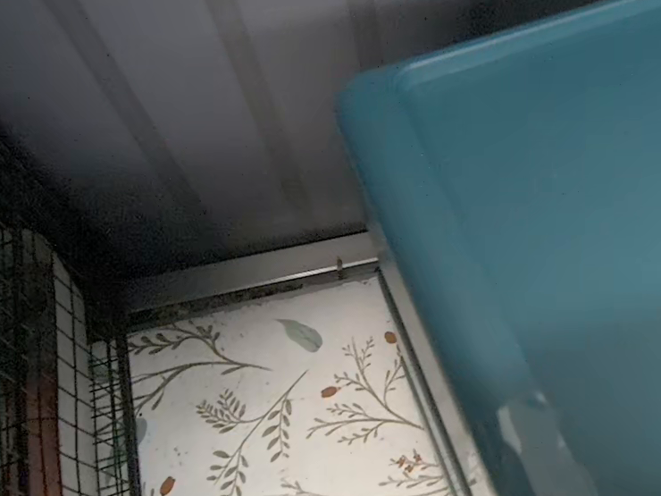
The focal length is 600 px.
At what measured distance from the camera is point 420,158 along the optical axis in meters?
0.13

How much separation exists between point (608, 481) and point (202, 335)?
309mm

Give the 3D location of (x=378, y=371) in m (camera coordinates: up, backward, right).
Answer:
(-0.065, -0.346, 0.028)

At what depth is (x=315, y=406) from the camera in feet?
1.13

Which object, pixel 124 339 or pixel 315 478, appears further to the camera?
pixel 124 339

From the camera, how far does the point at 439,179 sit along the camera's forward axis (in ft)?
0.41

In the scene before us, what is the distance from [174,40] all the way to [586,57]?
209 mm

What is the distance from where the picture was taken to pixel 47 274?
0.35 meters

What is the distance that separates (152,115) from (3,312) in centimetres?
10.3

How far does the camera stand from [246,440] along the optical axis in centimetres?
34.3

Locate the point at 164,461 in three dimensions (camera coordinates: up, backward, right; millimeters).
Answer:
(-104, -347, -79)

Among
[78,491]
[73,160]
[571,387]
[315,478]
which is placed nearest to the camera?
[571,387]

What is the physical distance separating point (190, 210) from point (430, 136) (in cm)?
27.5

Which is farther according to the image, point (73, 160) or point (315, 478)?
point (73, 160)

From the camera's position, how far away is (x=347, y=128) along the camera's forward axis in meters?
0.14

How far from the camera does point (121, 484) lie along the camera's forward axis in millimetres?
339

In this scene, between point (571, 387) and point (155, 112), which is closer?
point (571, 387)

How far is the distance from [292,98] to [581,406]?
0.26 metres

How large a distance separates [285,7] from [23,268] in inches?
6.38

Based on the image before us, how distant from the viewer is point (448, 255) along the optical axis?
0.12 m

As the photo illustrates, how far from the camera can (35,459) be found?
28.1 cm

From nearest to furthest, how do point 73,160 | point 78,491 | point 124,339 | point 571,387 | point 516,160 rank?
point 571,387 → point 516,160 → point 78,491 → point 73,160 → point 124,339

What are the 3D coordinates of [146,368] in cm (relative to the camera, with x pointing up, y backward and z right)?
(-6.3, -37.5, -9.3)
